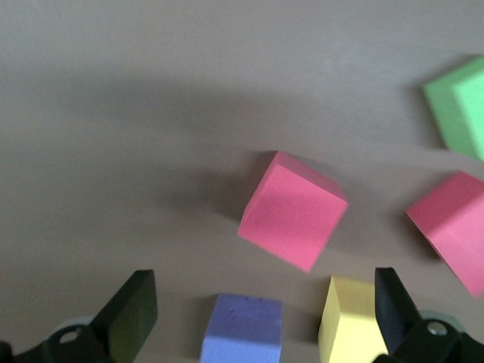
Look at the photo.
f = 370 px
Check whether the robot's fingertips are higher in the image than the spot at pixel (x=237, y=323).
yes
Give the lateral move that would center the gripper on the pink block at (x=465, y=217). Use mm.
right: 135 millimeters
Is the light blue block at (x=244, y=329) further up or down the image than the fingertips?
down
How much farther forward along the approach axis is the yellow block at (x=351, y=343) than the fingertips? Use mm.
98 millimeters
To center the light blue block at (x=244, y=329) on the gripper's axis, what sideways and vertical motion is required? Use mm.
left: 24 millimeters and down: 104 millimeters
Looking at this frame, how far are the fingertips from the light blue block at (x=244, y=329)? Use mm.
158 millimeters
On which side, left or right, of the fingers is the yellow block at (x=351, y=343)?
right
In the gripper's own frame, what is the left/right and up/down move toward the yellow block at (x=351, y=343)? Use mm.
right: 57 millimeters and down: 104 millimeters
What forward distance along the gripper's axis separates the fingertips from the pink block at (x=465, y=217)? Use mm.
97 millimeters
